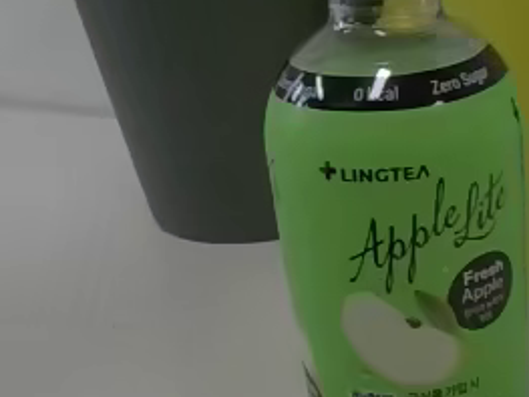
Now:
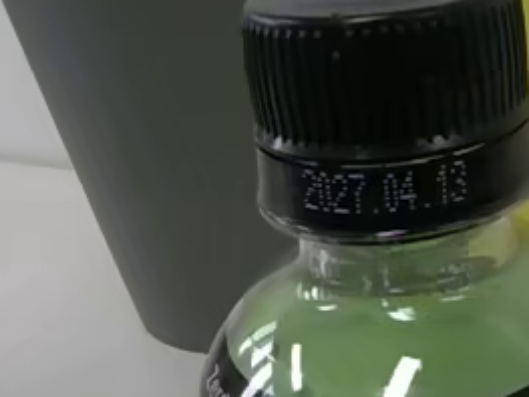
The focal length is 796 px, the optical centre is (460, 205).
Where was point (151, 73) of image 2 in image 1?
out of view
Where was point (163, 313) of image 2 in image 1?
[173, 205]
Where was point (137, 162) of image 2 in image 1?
[160, 71]
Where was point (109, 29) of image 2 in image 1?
out of view
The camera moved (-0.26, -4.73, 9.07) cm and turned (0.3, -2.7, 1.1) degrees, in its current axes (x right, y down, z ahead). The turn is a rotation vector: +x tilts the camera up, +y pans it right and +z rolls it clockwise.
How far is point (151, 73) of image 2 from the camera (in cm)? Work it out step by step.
In image 1: out of view, so can't triangulate
Depth by eye ≈ 31.4 cm
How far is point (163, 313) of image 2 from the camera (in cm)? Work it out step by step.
In image 1: (173, 205)
Lens distortion: small
Without the rotation = (173, 205) rotated by (-0.3, 2.7, -1.1) degrees = (215, 214)
Parallax in y = 214 - 313 = -99 px
Pixels from centre = 214 - 205 = 9 px
Depth = (focal length * move down - pixels from centre * move ahead) / parallax = (796 * (-4.73) - 9 * 9.07) / (-99) = (-3765.08 - 81.63) / (-99) = -3846.71 / (-99) = 38.9 cm
